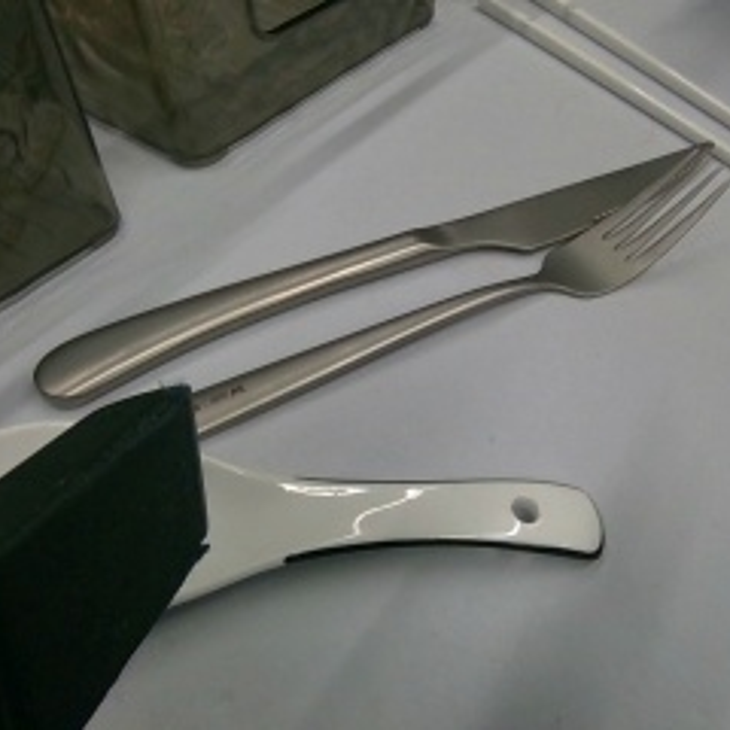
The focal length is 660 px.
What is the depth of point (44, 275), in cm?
18.3
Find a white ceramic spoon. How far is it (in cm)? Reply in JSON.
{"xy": [284, 518], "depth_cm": 14.4}
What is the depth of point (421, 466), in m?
0.158
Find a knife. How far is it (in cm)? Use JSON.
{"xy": [95, 360], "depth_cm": 16.6}
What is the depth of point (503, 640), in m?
0.134
